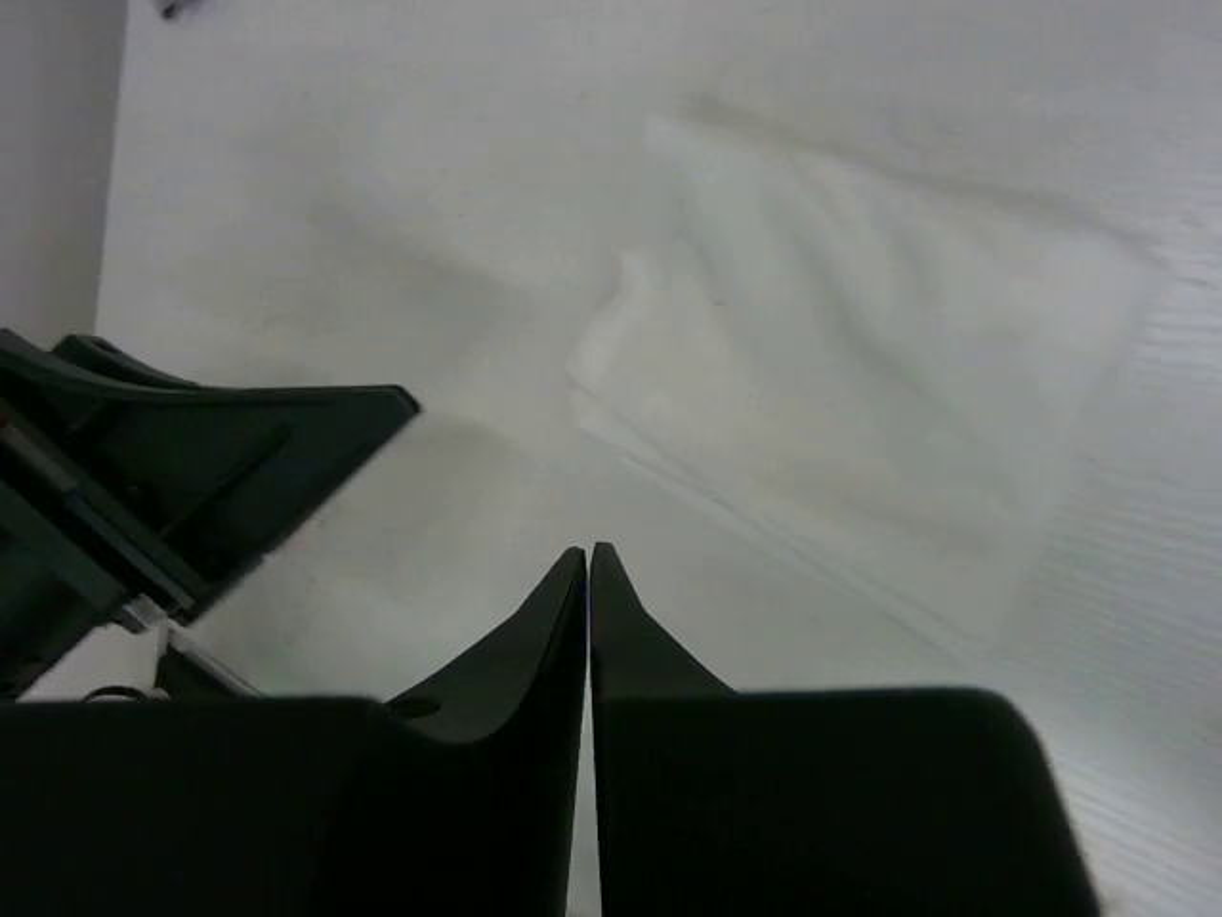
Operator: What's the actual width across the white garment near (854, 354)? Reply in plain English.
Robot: I'd say 16.7cm.
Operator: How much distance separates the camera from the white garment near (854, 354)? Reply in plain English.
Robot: Somewhere near 25.0cm.
